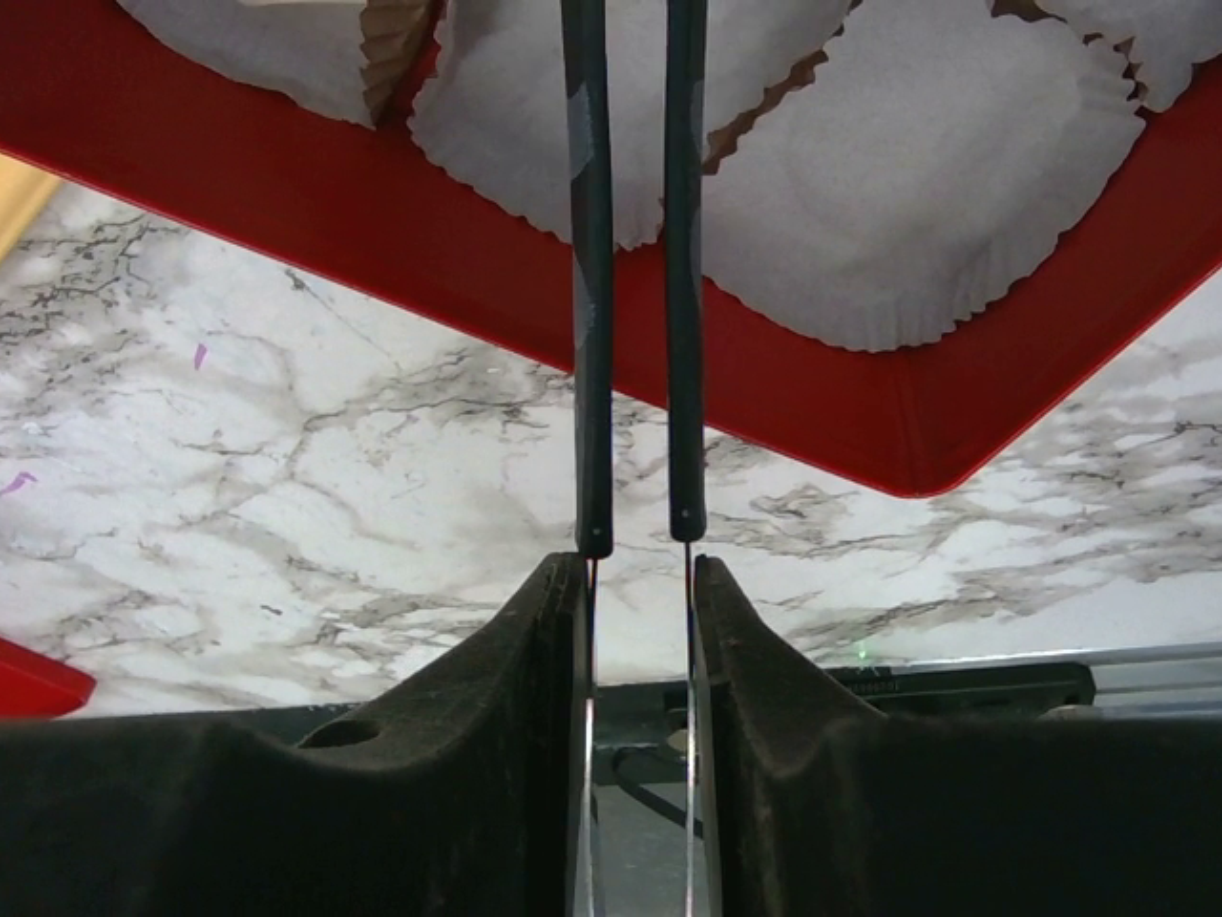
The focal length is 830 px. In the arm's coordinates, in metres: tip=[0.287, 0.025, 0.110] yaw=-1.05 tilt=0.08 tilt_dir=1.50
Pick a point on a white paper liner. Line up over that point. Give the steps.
White paper liner: pixel (900, 191)
Going straight down, the gripper lands at: (677, 257)
Gap right in the image ≈ 0.053 m
Gap up in the image ≈ 0.022 m
Image right, in the arm's axes = (cos(yaw), sin(yaw)) = (cos(-1.05), sin(-1.05)) = (0.498, -0.867)
Image up, in the arm's axes = (-sin(yaw), cos(yaw)) = (0.867, 0.498)
Move = gap right × image right + gap up × image up = 0.053 × (0.498, -0.867) + 0.022 × (0.867, 0.498) = (0.045, -0.035) m
Target = tip + move = (0.287, 0.025) + (0.045, -0.035) = (0.332, -0.010) m
Distance to move = √(0.045² + (-0.035)²) = 0.057 m
Lined up before moving (within 0.02 m)? 0.057 ≥ 0.02, so no
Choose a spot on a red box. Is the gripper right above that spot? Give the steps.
Red box: pixel (39, 71)
Going straight down, the gripper lands at: (677, 257)
Gap right in the image ≈ -0.103 m
Gap up in the image ≈ 0.067 m
Image right, in the arm's axes = (cos(yaw), sin(yaw)) = (cos(-1.05), sin(-1.05)) = (0.498, -0.867)
Image up, in the arm's axes = (-sin(yaw), cos(yaw)) = (0.867, 0.498)
Move = gap right × image right + gap up × image up = -0.103 × (0.498, -0.867) + 0.067 × (0.867, 0.498) = (0.007, 0.123) m
Target = tip + move = (0.287, 0.025) + (0.007, 0.123) = (0.294, 0.148) m
Distance to move = √(0.007² + 0.123²) = 0.123 m
Lined up (within 0.02 m)? 0.123 ≥ 0.02, so no
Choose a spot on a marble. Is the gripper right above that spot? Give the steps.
Marble: pixel (212, 478)
Going straight down, the gripper lands at: (677, 257)
Gap right in the image ≈ -0.168 m
Gap up in the image ≈ -0.097 m
Image right, in the arm's axes = (cos(yaw), sin(yaw)) = (cos(-1.05), sin(-1.05)) = (0.498, -0.867)
Image up, in the arm's axes = (-sin(yaw), cos(yaw)) = (0.867, 0.498)
Move = gap right × image right + gap up × image up = -0.168 × (0.498, -0.867) + (-0.097) × (0.867, 0.498) = (-0.168, 0.097) m
Target = tip + move = (0.287, 0.025) + (-0.168, 0.097) = (0.119, 0.122) m
Distance to move = √((-0.168)² + 0.097²) = 0.194 m
Lined up (within 0.02 m)? 0.194 ≥ 0.02, so no
